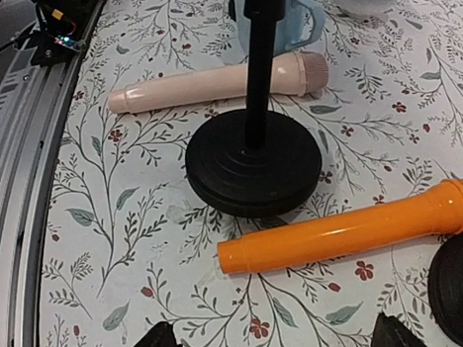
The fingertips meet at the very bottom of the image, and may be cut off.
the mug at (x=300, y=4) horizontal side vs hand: right
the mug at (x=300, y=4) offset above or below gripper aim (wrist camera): up 10.0 cm
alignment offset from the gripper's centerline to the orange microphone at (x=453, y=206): right 14.8 cm, then down 4.8 cm
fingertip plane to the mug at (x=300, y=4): 27.7 cm
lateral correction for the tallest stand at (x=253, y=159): left 1.4 cm
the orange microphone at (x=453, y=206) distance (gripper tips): 21.3 cm
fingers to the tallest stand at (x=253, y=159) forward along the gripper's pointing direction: 17.1 cm
